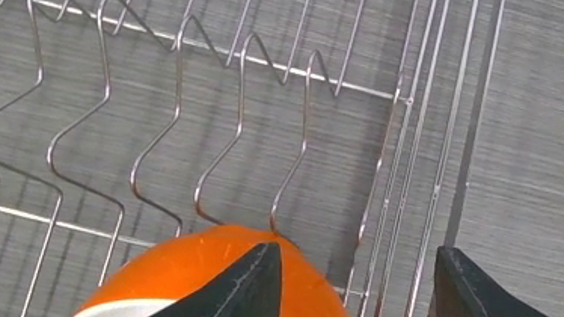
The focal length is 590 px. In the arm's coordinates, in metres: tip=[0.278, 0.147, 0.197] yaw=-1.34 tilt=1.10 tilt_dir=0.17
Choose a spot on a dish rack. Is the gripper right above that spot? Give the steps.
Dish rack: at (157, 33)
Going straight down, the gripper lands at: (332, 280)
Offset right in the picture ≈ -0.098 m
Offset up in the picture ≈ 0.144 m
Picture right, in the arm's axes = (cos(yaw), sin(yaw)) = (cos(-1.34), sin(-1.34)) = (0.229, -0.973)
Picture up, in the arm's axes = (-sin(yaw), cos(yaw)) = (0.973, 0.229)
Move = offset right · picture right + offset up · picture up = -0.098 · (0.229, -0.973) + 0.144 · (0.973, 0.229) = (0.118, 0.128) m
New position = tip + move = (0.278, 0.147) + (0.118, 0.128) = (0.396, 0.275) m
Length of the move = √(0.118² + 0.128²) = 0.174 m
Lined up (within 0.02 m)? 0.174 ≥ 0.02, so no
